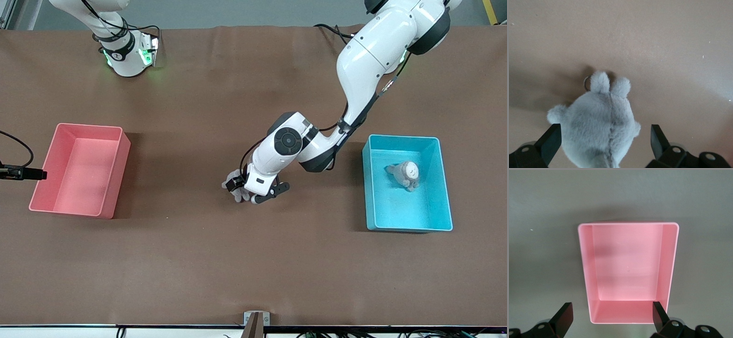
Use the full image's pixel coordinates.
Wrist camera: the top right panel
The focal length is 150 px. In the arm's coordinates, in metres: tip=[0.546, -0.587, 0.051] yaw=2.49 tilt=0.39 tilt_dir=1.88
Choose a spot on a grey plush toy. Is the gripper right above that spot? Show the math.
Grey plush toy: at (599, 125)
Going straight down, the gripper lands at: (605, 132)
Gap right in the picture ≈ -0.008 m
Gap up in the picture ≈ 0.015 m
Picture right, in the arm's axes = (cos(yaw), sin(yaw)) = (cos(2.49), sin(2.49)) = (-0.795, 0.606)
Picture up, in the arm's axes = (-sin(yaw), cos(yaw)) = (-0.606, -0.795)
Move = gap right · picture right + gap up · picture up = -0.008 · (-0.795, 0.606) + 0.015 · (-0.606, -0.795) = (-0.003, -0.017) m
Goal = tip + move = (0.546, -0.587) + (-0.003, -0.017) = (0.543, -0.604) m
Length of the move = √((-0.003)² + (-0.017)²) = 0.017 m
Lined up (within 0.02 m)? 0.017 < 0.02, so yes
